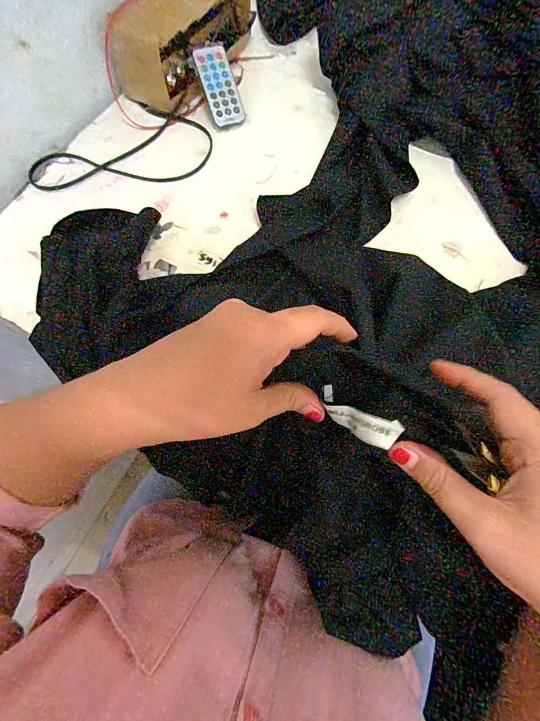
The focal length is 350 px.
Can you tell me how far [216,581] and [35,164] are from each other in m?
0.463

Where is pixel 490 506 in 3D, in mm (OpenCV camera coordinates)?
(106, 70, 168)

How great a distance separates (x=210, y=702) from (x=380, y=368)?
0.951 ft

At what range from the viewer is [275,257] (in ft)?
1.154

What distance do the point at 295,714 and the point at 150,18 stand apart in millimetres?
596

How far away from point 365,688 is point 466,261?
0.363 metres

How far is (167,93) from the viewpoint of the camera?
0.405 m

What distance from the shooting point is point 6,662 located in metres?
0.171

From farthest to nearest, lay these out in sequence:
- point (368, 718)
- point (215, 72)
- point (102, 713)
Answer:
point (215, 72)
point (368, 718)
point (102, 713)

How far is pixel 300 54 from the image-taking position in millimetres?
463

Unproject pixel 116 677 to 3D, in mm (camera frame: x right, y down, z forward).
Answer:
(-77, 158, 176)

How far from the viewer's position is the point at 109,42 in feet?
1.211

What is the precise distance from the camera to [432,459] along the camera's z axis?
0.189 m

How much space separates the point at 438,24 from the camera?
0.403 m

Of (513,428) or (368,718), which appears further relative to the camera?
(368,718)

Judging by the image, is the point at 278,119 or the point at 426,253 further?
the point at 278,119

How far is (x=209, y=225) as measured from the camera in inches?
14.85

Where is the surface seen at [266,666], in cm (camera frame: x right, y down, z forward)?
(-0.2, 19.1, 21.9)

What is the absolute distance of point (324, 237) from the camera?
0.366 m

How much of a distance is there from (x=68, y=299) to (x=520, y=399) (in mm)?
350

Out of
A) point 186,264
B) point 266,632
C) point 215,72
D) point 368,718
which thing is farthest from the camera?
point 215,72

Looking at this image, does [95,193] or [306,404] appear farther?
[95,193]

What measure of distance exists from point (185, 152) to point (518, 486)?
0.442 metres
